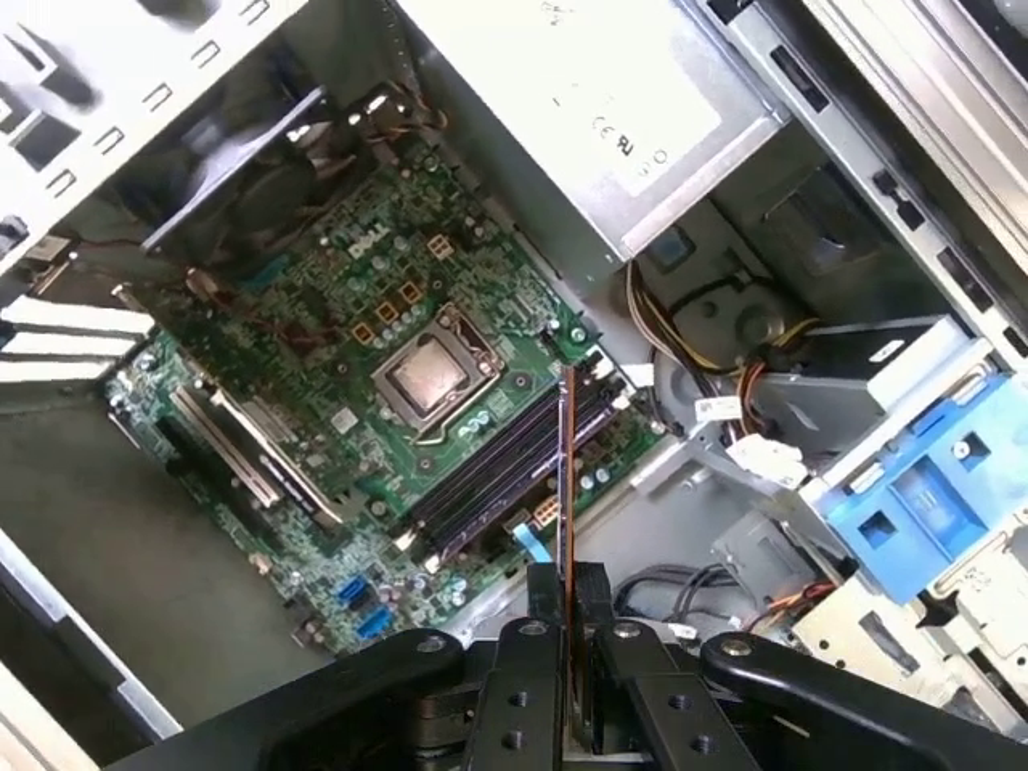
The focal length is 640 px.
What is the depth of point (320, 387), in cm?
37.8
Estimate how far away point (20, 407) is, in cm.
31.7
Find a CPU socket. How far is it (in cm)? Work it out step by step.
Pixel: (447, 365)
Edges: (393, 408), (480, 335)
Size in pixels = √((480 - 393)² + (408 - 335)²) = 114 px
True size ≈ 6.7 cm
Depth = focal length × true size / size in pixels = 640 × 6.7 / 114 = 37.6 cm
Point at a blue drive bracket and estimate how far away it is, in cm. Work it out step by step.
Pixel: (954, 477)
Edges: (905, 431), (989, 531)
Size in pixels = √((989 - 905)² + (531 - 431)²) = 131 px
True size ≈ 4.5 cm
Depth = focal length × true size / size in pixels = 640 × 4.5 / 131 = 22.0 cm
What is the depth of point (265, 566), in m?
0.378
